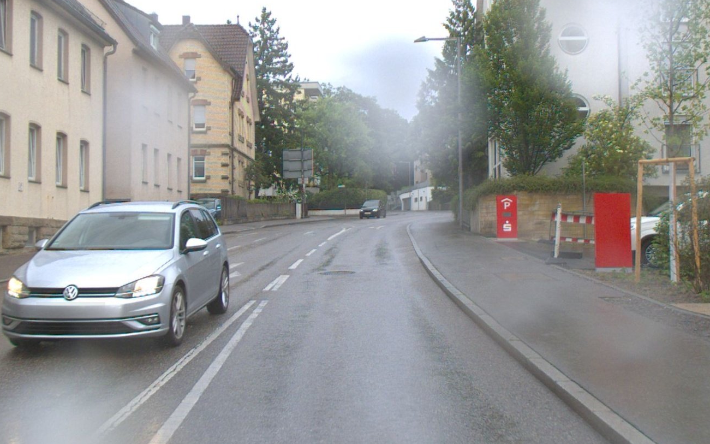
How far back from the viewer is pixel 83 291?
8.79m

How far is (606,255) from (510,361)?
872 cm

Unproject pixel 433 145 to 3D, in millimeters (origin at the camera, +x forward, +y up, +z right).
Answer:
(45991, 3801, 4102)

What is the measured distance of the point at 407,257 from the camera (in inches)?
881

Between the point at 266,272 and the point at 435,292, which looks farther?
the point at 266,272

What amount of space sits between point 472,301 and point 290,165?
56.3 metres

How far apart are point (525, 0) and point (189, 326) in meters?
26.5

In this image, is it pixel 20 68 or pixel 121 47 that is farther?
pixel 121 47

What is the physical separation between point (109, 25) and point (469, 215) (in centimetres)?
1695

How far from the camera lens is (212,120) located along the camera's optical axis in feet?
186

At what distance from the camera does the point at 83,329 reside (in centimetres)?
888

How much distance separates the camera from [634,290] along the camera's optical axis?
1298cm

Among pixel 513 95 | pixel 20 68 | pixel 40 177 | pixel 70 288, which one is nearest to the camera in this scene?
pixel 70 288

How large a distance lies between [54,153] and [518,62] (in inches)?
663

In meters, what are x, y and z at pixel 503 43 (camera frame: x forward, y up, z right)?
(39.42, 7.63, 6.69)

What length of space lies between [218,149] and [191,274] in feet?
158

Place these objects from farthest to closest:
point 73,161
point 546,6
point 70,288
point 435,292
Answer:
point 546,6
point 73,161
point 435,292
point 70,288

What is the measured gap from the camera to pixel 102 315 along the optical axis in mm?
8788

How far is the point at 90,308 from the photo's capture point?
884cm

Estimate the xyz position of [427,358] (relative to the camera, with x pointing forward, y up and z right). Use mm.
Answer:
(8465, -1240, 686)

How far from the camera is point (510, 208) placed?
2882cm

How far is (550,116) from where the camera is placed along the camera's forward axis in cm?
3290

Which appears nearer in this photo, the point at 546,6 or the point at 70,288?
the point at 70,288
